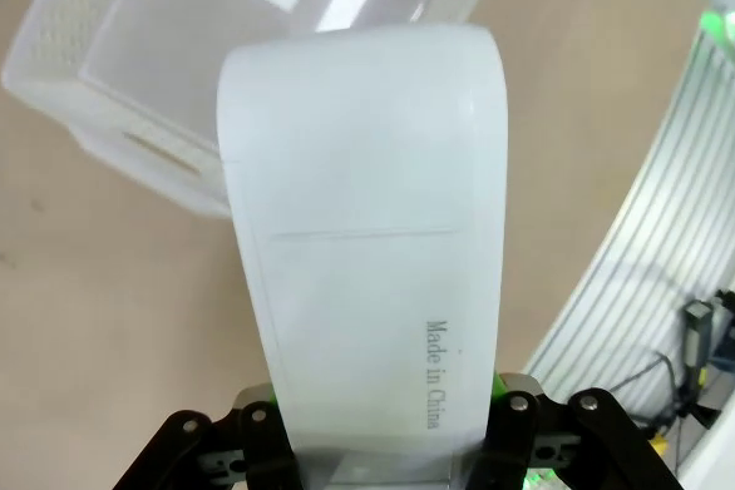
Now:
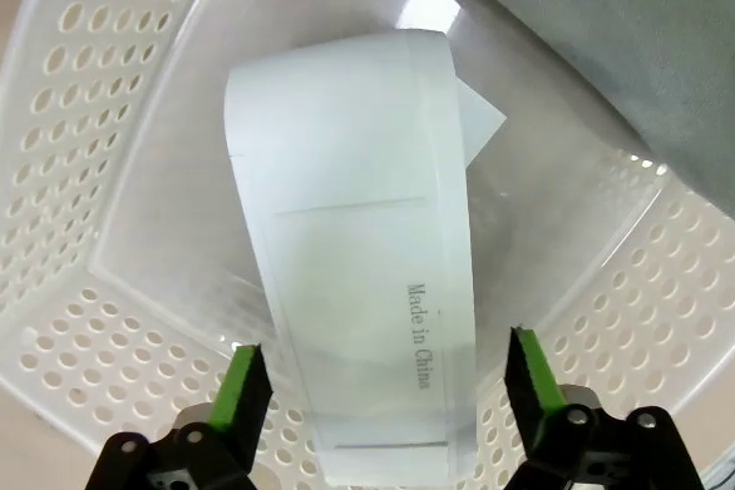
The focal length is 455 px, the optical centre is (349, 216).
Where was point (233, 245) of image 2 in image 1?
[181, 44]
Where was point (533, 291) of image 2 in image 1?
hidden
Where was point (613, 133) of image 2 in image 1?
out of view
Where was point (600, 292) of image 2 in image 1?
hidden
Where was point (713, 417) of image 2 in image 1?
[572, 196]
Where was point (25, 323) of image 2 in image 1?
[43, 77]
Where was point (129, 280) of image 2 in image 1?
[107, 83]
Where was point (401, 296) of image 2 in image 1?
moved
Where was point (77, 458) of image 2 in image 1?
[31, 309]
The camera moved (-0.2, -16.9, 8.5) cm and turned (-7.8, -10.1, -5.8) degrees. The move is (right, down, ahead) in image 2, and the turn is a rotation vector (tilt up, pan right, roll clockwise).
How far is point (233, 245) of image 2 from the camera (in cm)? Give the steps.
Match in image 1: (181, 44)
Lens distortion: too large to triangulate
Depth by eye ≈ 18.0 cm
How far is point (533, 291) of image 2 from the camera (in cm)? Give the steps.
Match in image 1: hidden, so can't triangulate
Depth by eye ≈ 17.7 cm
